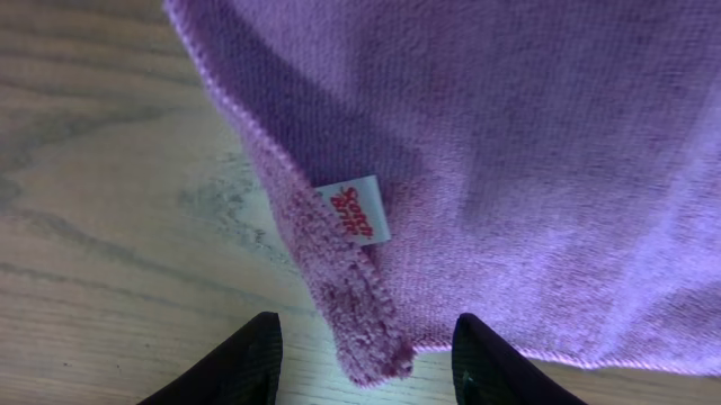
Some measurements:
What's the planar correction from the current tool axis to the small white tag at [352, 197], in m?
0.003 metres left, 0.024 metres up
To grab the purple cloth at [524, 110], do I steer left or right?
right
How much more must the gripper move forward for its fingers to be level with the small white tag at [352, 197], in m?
approximately 0.032 metres
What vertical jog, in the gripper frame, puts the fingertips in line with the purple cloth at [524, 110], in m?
0.051 metres up
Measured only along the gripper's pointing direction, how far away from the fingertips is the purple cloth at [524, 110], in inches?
approximately 1.2 inches
